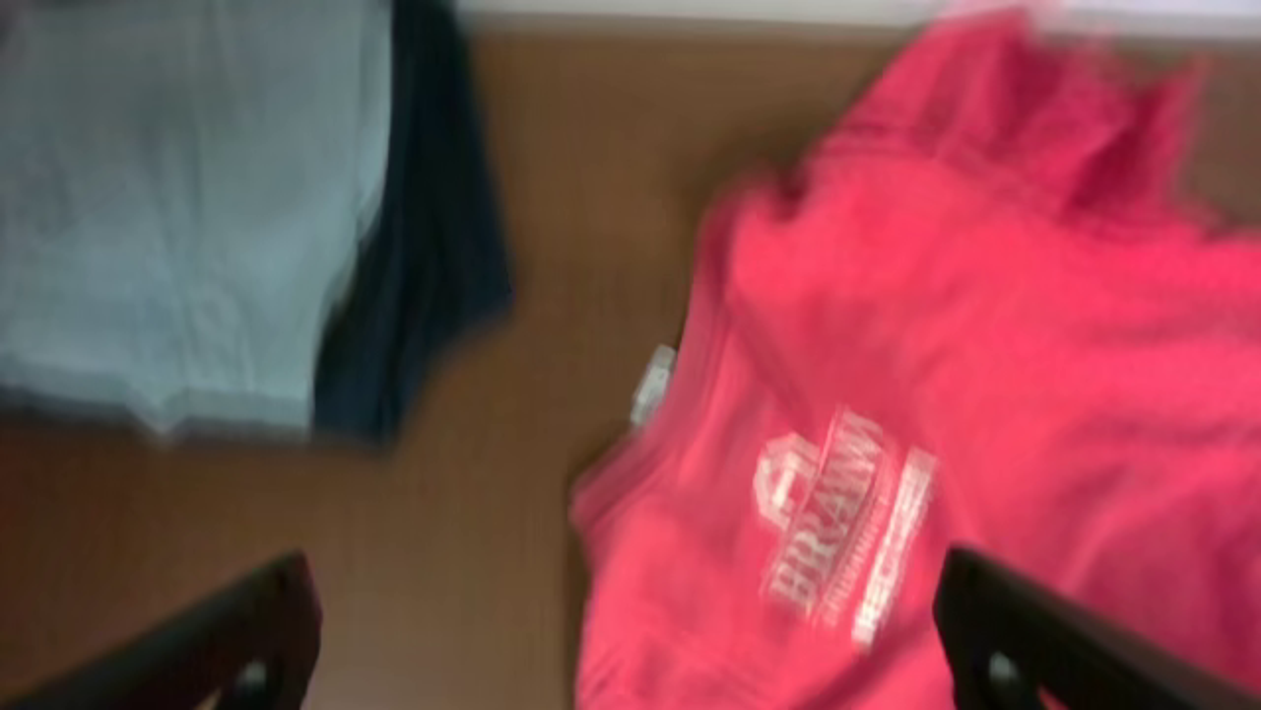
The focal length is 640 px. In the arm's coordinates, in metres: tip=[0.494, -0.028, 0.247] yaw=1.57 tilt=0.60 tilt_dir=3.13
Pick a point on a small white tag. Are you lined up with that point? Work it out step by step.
Small white tag: at (651, 393)
Going straight down, the gripper lands at: (623, 483)
Error right in the picture ≈ 0.015 m
Error up in the picture ≈ 0.049 m
Picture right, in the arm's axes = (cos(yaw), sin(yaw)) = (cos(1.57), sin(1.57)) = (0.001, 1.000)
Picture up, in the arm's axes = (-sin(yaw), cos(yaw)) = (-1.000, 0.001)
Move = error right × picture right + error up × picture up = 0.015 × (0.001, 1.000) + 0.049 × (-1.000, 0.001) = (-0.049, 0.015) m
Goal = tip + move = (0.494, -0.028) + (-0.049, 0.015) = (0.445, -0.013) m
Distance to move = √((-0.049)² + 0.015²) = 0.051 m
Lined up (within 0.02 m)? 0.051 ≥ 0.02, so no
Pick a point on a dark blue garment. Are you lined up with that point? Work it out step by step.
Dark blue garment: at (430, 273)
Going straight down, the gripper lands at: (623, 483)
Error right in the picture ≈ -0.106 m
Error up in the picture ≈ 0.111 m
Picture right, in the arm's axes = (cos(yaw), sin(yaw)) = (cos(1.57), sin(1.57)) = (0.001, 1.000)
Picture up, in the arm's axes = (-sin(yaw), cos(yaw)) = (-1.000, 0.001)
Move = error right × picture right + error up × picture up = -0.106 × (0.001, 1.000) + 0.111 × (-1.000, 0.001) = (-0.111, -0.106) m
Goal = tip + move = (0.494, -0.028) + (-0.111, -0.106) = (0.383, -0.134) m
Distance to move = √((-0.111)² + (-0.106)²) = 0.153 m
Lined up (within 0.02 m)? 0.153 ≥ 0.02, so no
